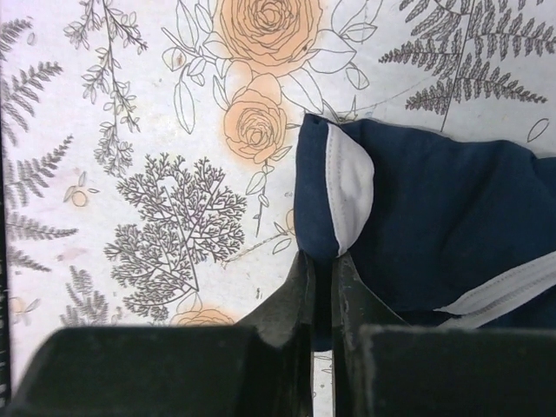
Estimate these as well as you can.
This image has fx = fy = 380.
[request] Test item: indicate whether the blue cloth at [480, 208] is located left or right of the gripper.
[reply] Right.
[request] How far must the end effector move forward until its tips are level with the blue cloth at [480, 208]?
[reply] Approx. 0.9 centimetres.
